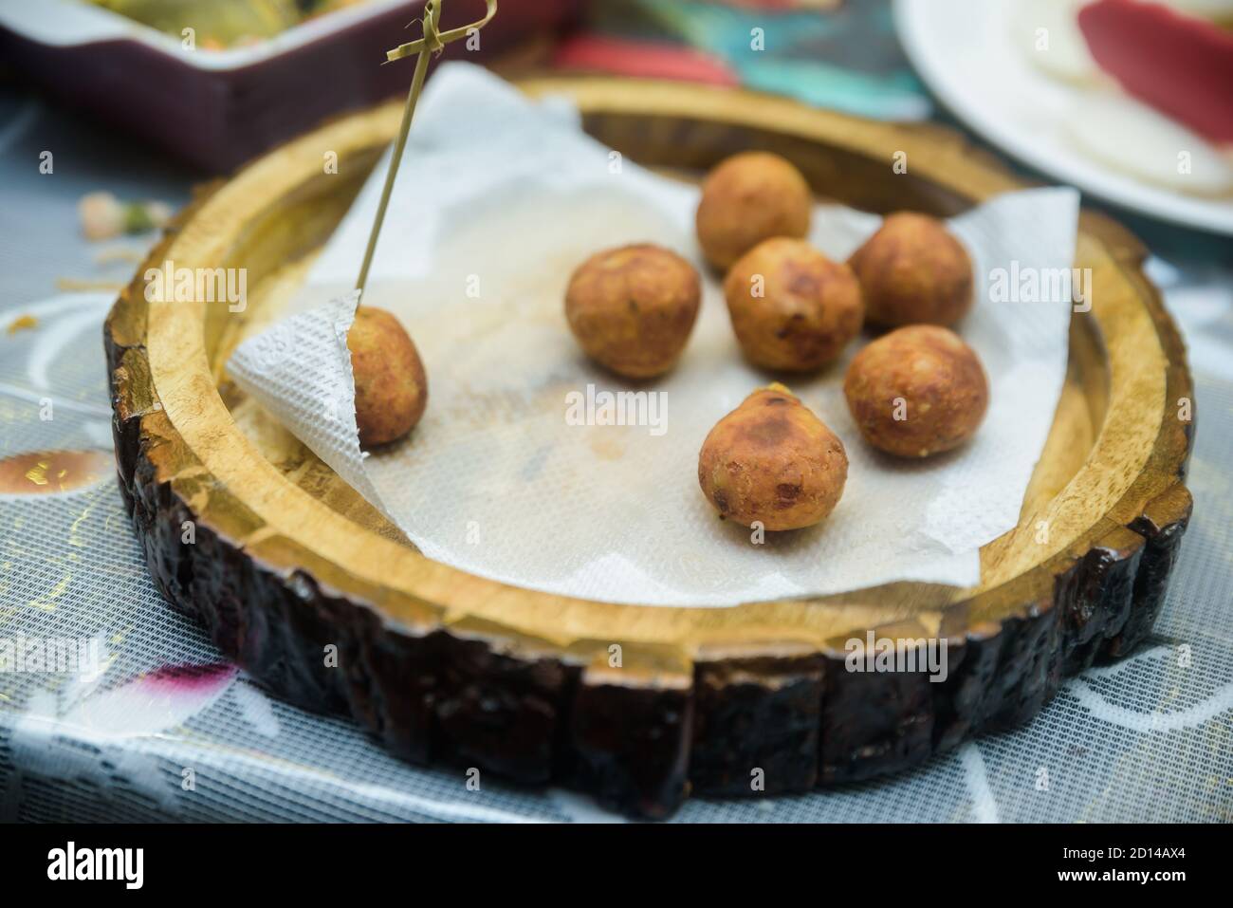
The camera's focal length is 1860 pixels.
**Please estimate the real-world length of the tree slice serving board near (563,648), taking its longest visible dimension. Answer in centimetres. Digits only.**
25.5

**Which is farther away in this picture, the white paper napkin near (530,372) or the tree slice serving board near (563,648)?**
white paper napkin

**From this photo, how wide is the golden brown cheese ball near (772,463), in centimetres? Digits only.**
3.5

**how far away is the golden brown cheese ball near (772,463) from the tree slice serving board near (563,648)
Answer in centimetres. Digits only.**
8.4

